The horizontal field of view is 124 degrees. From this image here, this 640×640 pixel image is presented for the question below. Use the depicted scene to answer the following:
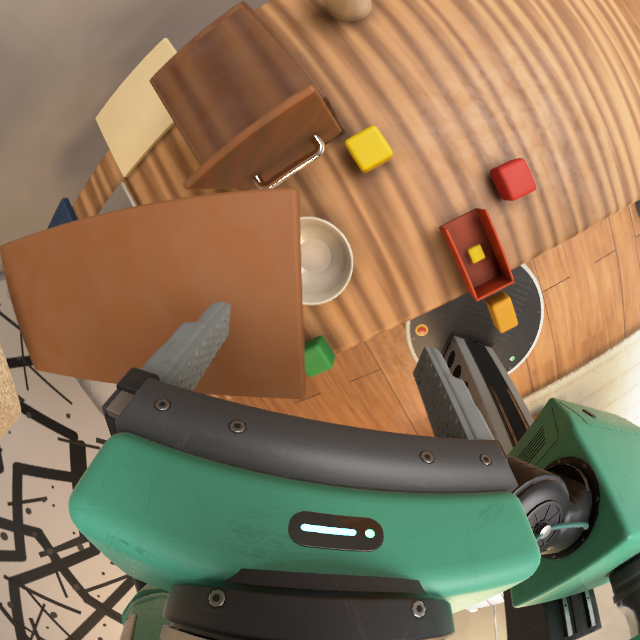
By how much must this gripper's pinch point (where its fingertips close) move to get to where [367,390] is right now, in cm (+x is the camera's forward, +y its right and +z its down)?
(135.1, 24.6, 35.9)

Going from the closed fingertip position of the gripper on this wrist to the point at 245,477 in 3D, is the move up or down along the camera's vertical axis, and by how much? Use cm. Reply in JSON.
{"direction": "down", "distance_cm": 2.1}

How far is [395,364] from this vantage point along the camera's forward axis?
4.672ft

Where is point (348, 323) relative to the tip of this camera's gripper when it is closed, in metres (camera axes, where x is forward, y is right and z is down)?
(0.410, 0.052, -0.005)

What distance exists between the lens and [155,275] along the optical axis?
218 millimetres

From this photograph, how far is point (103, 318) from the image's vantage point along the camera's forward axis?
237 mm

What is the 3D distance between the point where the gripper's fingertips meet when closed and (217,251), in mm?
112

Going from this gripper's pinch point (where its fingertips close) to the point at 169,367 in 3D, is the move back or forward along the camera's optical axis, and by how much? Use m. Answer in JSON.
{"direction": "back", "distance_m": 0.067}

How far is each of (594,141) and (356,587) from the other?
0.716 metres

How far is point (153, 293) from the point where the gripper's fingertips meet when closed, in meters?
0.161

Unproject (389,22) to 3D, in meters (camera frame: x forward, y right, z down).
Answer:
(0.325, 0.124, -0.529)

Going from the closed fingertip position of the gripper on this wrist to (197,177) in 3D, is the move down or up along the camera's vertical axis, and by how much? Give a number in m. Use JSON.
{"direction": "up", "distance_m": 0.147}

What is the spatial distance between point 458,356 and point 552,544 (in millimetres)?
776

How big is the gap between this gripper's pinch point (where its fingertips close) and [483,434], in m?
0.096

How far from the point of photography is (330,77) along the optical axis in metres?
0.394

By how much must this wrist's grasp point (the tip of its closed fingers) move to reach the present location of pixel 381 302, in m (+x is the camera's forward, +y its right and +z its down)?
(0.380, 0.111, -0.044)

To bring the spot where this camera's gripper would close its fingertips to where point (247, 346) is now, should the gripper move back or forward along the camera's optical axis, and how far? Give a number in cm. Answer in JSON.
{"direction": "forward", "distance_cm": 7.7}

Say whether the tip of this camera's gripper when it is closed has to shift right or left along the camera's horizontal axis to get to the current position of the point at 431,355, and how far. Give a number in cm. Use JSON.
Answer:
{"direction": "right", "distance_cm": 5.7}

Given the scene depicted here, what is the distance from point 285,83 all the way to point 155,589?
1.688 ft

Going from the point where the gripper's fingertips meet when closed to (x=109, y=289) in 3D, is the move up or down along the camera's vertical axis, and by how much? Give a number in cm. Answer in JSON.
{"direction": "up", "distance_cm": 4.0}
